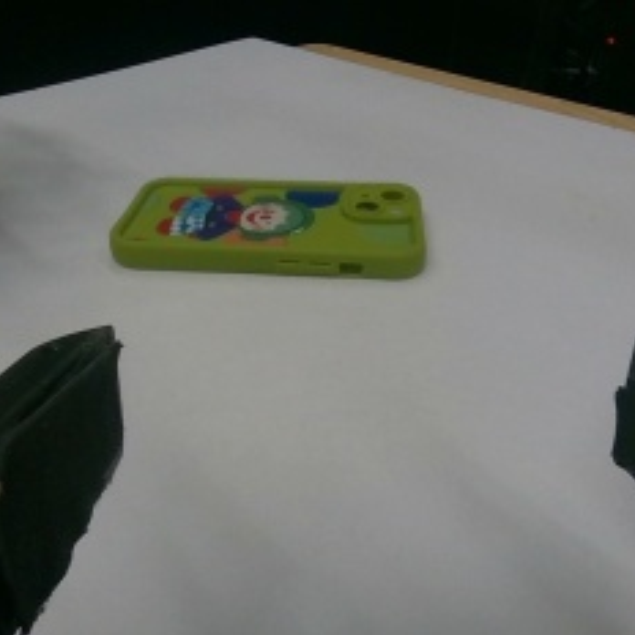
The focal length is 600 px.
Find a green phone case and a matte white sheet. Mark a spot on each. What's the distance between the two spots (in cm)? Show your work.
Green phone case: pixel (201, 225), depth ~ 29.3 cm
Matte white sheet: pixel (370, 502), depth ~ 17.9 cm
Offset across the image ~ 12.5 cm
Depth offset = 29.3 - 17.9 = 11.4 cm
Total distance = sqrt(offset across the image**2 + depth offset**2) = sqrt(12.5**2 + 11.4**2) = 16.9 cm
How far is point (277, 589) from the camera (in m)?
0.159
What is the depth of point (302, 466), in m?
0.190
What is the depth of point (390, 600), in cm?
15.5
